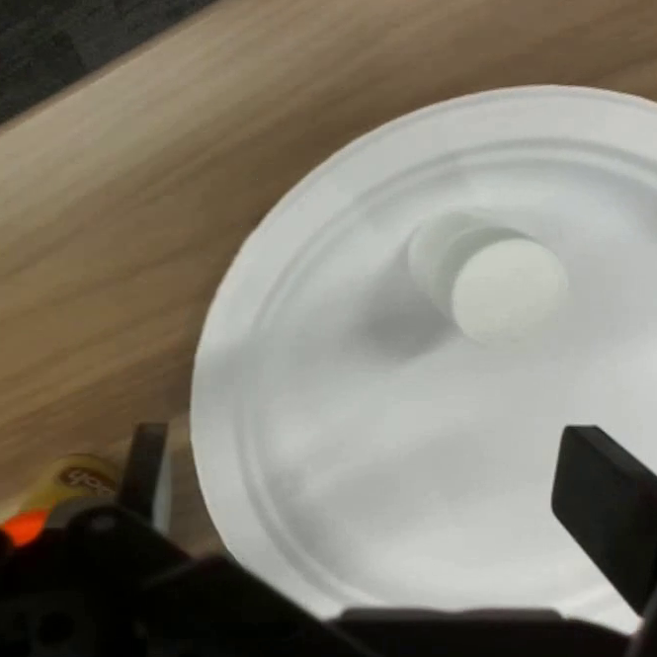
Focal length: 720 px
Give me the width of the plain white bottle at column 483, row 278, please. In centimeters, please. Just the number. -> 3.0
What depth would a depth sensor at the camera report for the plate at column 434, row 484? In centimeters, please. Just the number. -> 28.2
